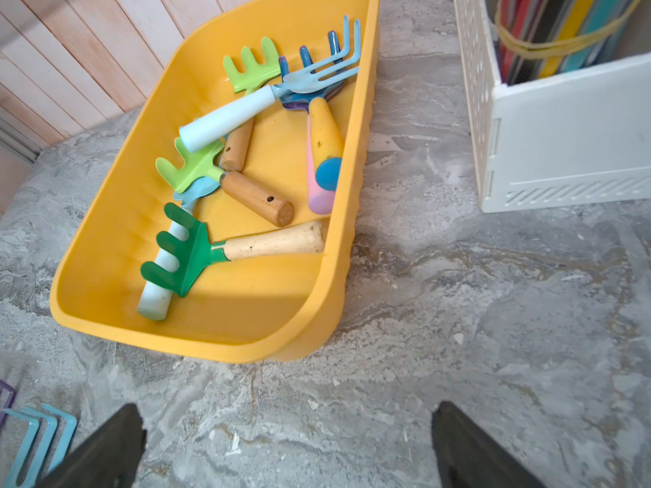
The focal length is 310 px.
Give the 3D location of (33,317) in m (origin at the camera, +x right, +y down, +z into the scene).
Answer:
(-0.359, 0.085, 0.343)

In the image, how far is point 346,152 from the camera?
0.188 metres

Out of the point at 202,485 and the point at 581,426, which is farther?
the point at 202,485

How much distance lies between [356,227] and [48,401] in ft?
1.091

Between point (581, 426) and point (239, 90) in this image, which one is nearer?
point (581, 426)

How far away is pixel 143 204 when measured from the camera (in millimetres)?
298

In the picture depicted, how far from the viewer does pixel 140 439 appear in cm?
8.8

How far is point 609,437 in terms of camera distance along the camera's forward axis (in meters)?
0.156

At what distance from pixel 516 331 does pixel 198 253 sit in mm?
248

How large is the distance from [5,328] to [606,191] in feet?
1.963

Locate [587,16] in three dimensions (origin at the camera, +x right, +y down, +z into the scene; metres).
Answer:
(0.089, -0.073, 0.119)

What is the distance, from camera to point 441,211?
23.4cm

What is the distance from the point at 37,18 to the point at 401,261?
62.5 centimetres

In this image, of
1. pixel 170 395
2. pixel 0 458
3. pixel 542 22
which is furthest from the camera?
pixel 0 458

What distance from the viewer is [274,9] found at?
13.25 inches

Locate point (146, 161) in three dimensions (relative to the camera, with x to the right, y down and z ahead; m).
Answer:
(-0.187, -0.080, 0.305)

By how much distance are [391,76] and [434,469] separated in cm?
30.1

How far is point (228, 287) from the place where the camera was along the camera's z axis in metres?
0.260

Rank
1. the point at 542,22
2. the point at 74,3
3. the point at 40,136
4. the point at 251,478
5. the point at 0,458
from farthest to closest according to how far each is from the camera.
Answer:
1. the point at 40,136
2. the point at 74,3
3. the point at 0,458
4. the point at 251,478
5. the point at 542,22

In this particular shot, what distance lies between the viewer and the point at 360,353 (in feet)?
0.675

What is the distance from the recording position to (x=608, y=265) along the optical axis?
0.187 meters

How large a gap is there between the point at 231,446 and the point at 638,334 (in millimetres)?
234

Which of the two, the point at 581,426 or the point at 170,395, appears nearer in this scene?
the point at 581,426
